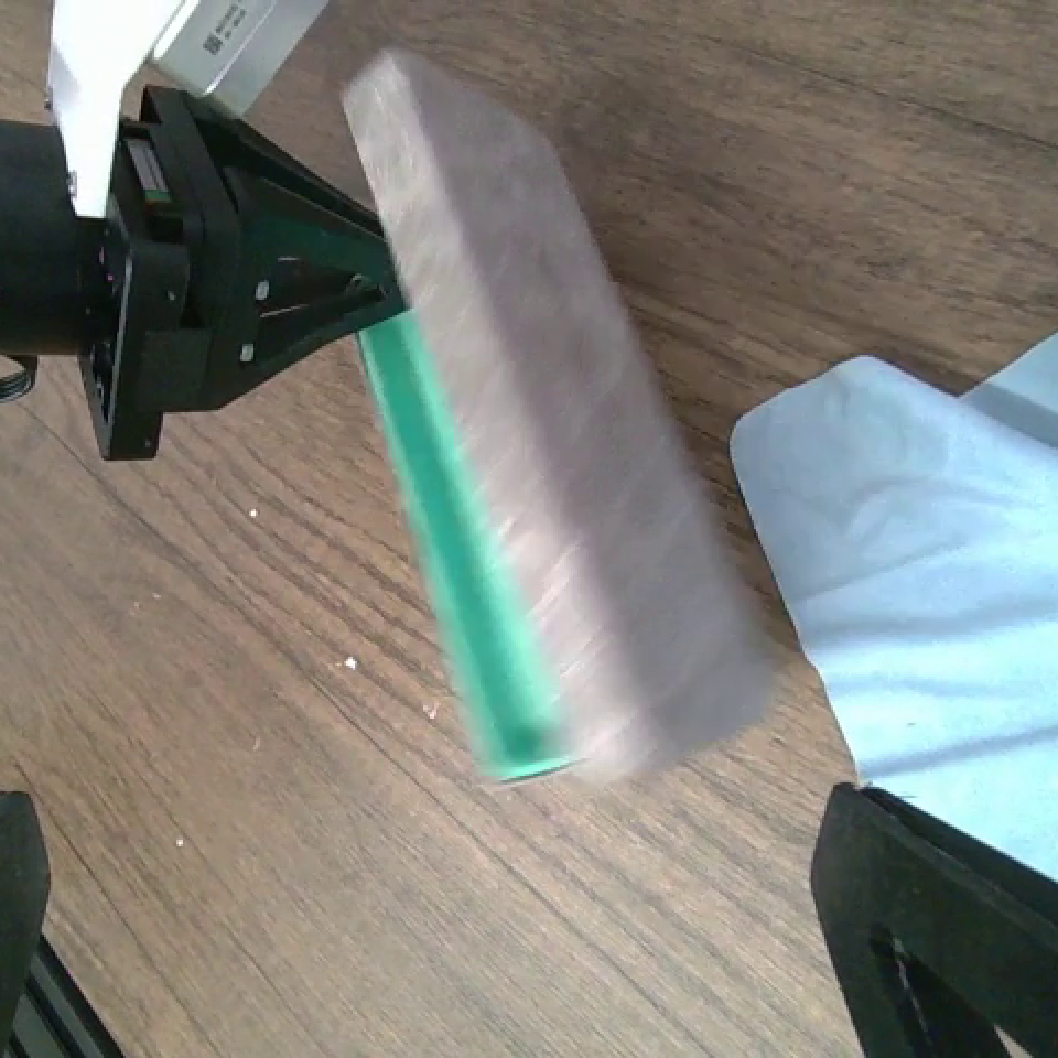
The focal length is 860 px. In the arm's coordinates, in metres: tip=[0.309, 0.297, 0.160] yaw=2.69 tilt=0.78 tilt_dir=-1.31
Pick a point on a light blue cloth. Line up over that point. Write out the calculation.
Light blue cloth: at (940, 534)
Where the gripper would land: (740, 723)
Error right in the picture ≈ 0.046 m
Error up in the picture ≈ 0.045 m
Picture right, in the arm's axes = (cos(yaw), sin(yaw)) = (cos(2.69), sin(2.69)) = (-0.900, 0.436)
Picture up, in the arm's axes = (-sin(yaw), cos(yaw)) = (-0.436, -0.900)
Move = error right × picture right + error up × picture up = 0.046 × (-0.900, 0.436) + 0.045 × (-0.436, -0.900) = (-0.061, -0.020) m
New position = tip + move = (0.309, 0.297) + (-0.061, -0.020) = (0.248, 0.277) m
Length of the move = √((-0.061)² + (-0.020)²) = 0.064 m
Already lined up (within 0.02 m)? 0.064 ≥ 0.02, so no
